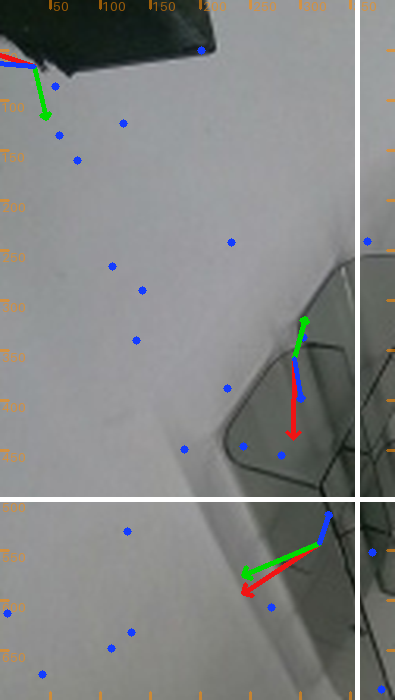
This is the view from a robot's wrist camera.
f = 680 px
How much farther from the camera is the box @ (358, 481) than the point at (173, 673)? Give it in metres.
About 0.072 m.
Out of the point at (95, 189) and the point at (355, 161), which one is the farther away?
The point at (355, 161) sits farther back.
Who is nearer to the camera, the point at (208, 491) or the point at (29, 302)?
Looks like the point at (29, 302).
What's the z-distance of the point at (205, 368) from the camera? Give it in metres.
Maybe 0.232 m.
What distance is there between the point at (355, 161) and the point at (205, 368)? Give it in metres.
Just about 0.132 m.
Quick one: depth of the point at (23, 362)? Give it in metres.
The point at (23, 362) sits about 0.171 m away.
